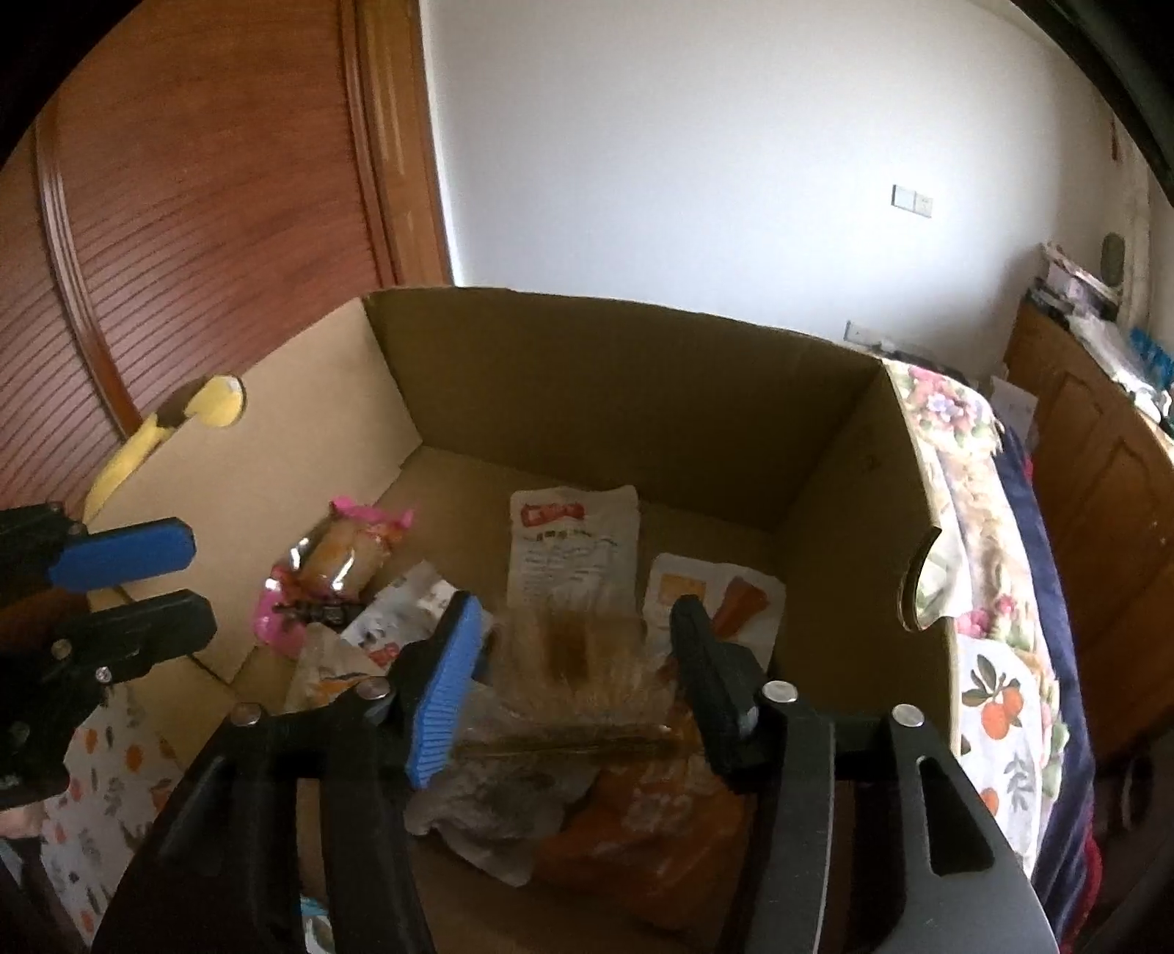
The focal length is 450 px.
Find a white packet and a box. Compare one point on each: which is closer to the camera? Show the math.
White packet: at (572, 548), depth ~ 23.9 cm
Box: at (764, 448), depth ~ 21.5 cm
Depths: 21.5 < 23.9
Closer to the camera: box
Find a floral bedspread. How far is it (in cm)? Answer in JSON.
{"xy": [952, 584], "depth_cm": 47.0}
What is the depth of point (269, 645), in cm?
20.3
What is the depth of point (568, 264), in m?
1.770
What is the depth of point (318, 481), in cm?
24.3
